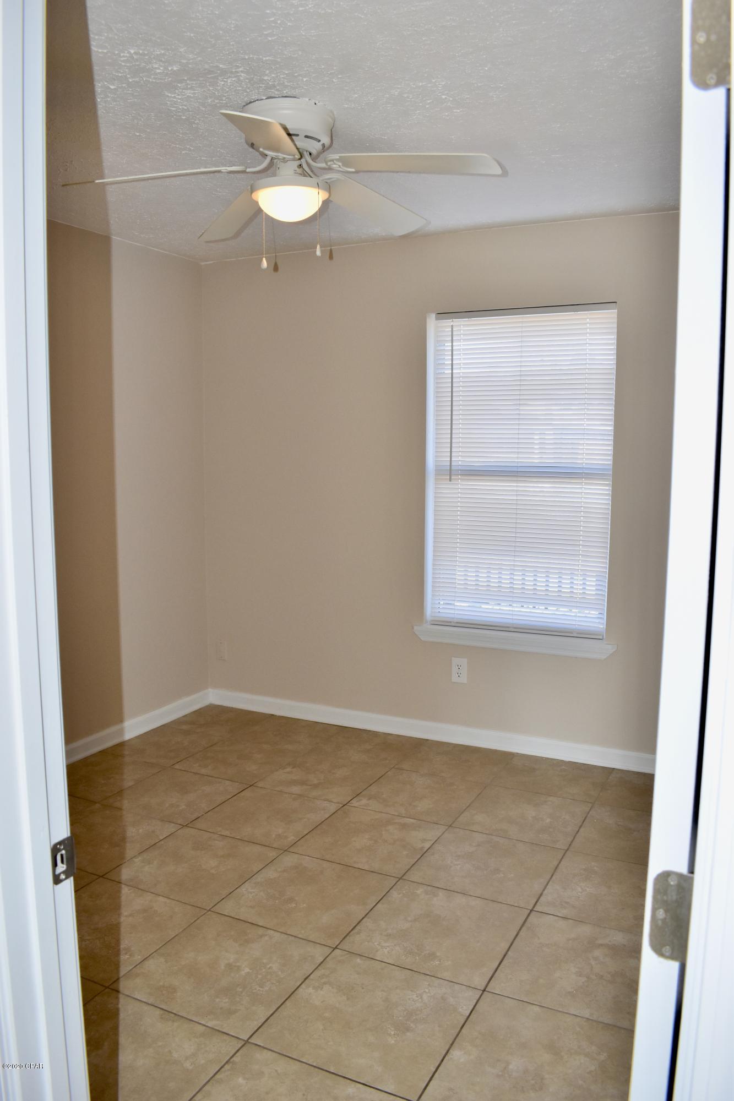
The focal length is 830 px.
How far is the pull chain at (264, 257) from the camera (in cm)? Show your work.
Endpoints: (264, 213), (264, 270)
True size ≈ 17.9 cm
Size in pixels = 270 − 213 = 57 px
Distance = focal length × true size / size in pixels = 830 × 17.9 / 57 = 260.6 cm
